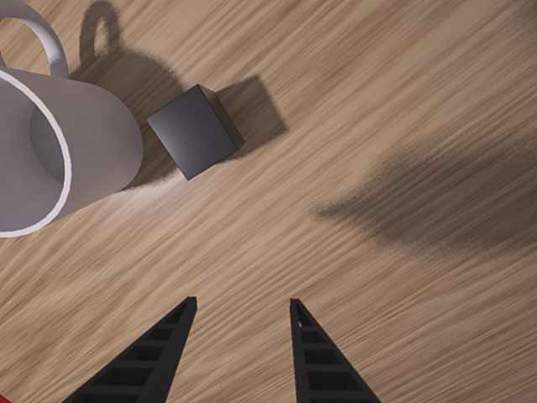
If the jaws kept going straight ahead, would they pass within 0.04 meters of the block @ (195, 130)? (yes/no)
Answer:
No.
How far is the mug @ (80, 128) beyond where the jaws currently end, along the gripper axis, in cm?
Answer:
The mug @ (80, 128): 4.1 centimeters.
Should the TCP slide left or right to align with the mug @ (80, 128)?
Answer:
Left!
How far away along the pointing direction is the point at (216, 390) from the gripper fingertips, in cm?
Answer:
11.0 centimeters ahead.
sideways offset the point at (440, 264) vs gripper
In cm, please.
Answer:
16.4 centimeters right, approximately.
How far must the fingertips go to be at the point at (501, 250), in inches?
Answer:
Around 9.7 inches, I'd say.
